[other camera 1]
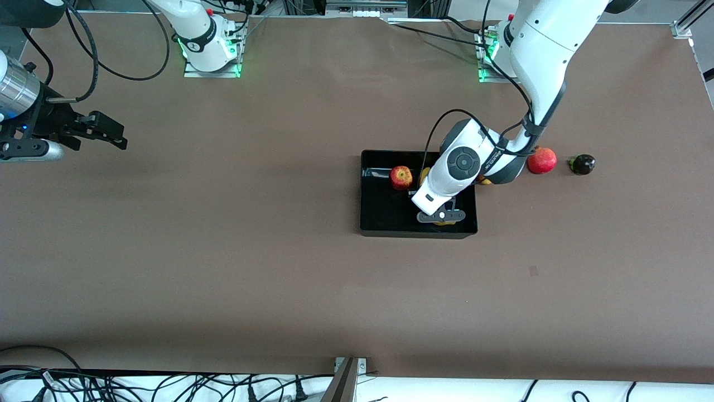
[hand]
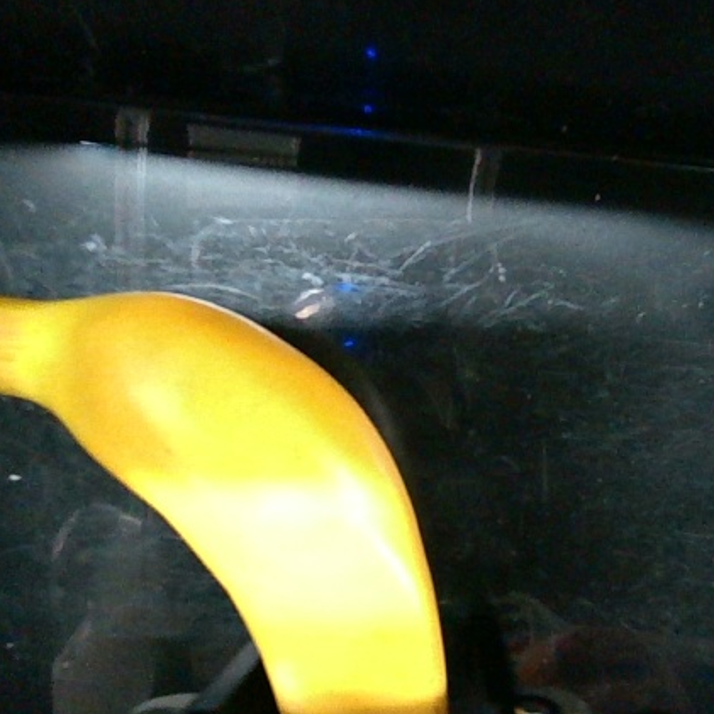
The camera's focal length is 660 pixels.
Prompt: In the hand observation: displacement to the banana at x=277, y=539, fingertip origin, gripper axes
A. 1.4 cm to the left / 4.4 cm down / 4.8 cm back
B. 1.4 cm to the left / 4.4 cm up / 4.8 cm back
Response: B. 1.4 cm to the left / 4.4 cm up / 4.8 cm back

